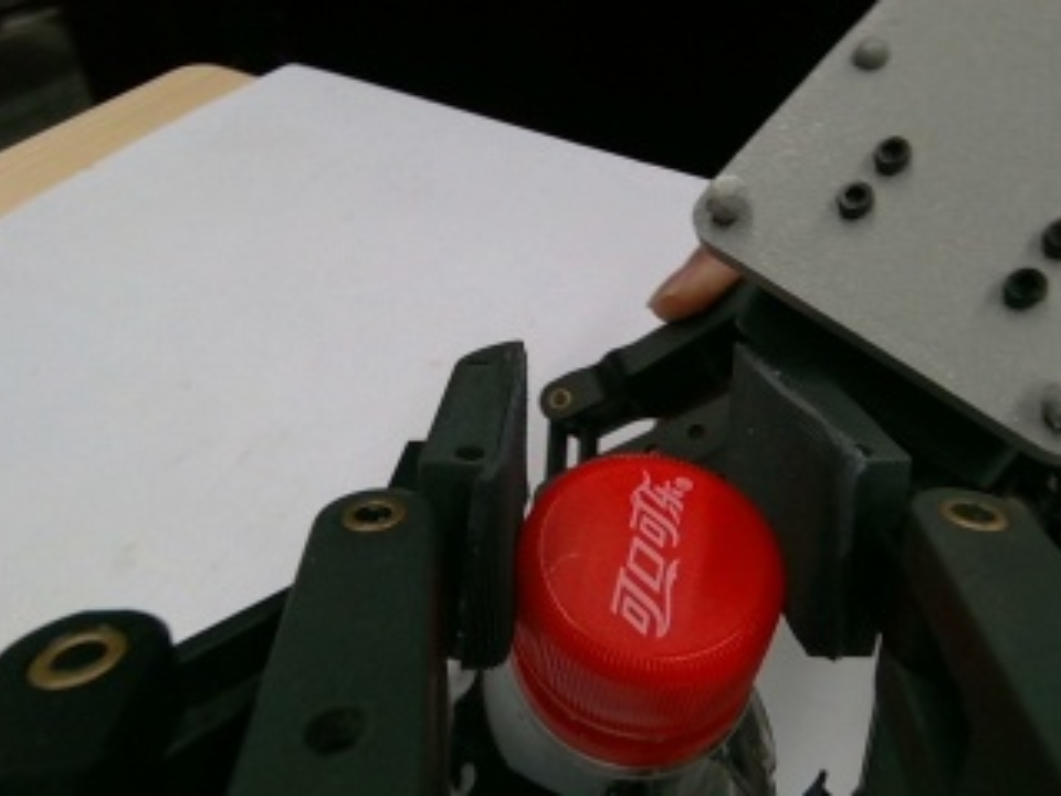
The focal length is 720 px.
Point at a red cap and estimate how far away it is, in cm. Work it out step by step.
Pixel: (641, 598)
Endpoints: (517, 576), (769, 648)
Apparent size = √((769 - 517)² + (648 - 576)²) = 262 px
Real size ≈ 3.0 cm
Depth = focal length × real size / apparent size = 720 × 3.0 / 262 = 8.2 cm
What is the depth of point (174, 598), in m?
0.264
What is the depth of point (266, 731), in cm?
4.9
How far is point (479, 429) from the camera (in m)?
0.087
